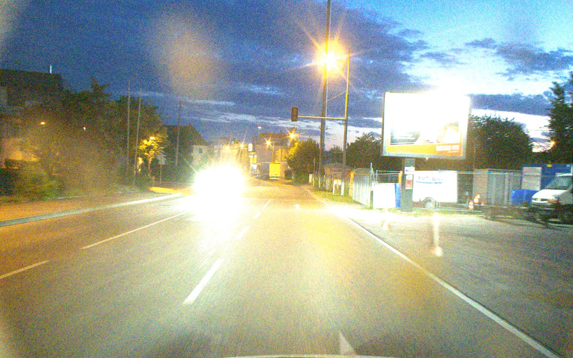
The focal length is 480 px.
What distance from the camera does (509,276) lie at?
8213 mm

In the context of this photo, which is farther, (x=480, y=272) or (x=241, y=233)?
(x=241, y=233)

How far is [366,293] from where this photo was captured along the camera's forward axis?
260 inches

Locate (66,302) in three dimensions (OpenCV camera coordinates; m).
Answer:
(-2.71, 1.46, 5.83)

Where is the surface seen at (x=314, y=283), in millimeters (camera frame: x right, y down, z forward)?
(337, 1491, 7011)

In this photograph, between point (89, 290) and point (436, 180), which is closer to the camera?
point (89, 290)

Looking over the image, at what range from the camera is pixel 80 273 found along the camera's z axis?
7.47 m

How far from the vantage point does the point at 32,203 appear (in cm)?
1924

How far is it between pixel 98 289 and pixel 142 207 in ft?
54.3

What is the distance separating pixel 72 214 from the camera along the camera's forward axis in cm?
1722

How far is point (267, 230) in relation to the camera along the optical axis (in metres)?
14.2

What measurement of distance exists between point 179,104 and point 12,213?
176ft

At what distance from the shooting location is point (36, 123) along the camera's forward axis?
42857mm

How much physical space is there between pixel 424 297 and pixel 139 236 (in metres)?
7.84

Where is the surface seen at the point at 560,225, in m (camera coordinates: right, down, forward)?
(10.43, 1.84, 18.67)

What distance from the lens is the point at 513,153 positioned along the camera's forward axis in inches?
1465

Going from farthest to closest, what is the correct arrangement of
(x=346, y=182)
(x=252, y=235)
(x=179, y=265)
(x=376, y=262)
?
(x=346, y=182)
(x=252, y=235)
(x=376, y=262)
(x=179, y=265)

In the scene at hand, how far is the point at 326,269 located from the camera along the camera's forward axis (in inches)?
320

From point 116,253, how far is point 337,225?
8.40m

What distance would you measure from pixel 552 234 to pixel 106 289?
14.0 metres

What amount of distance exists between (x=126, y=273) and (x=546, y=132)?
30.1m

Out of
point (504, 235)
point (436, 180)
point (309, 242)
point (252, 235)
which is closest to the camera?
point (309, 242)

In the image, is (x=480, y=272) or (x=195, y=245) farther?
(x=195, y=245)
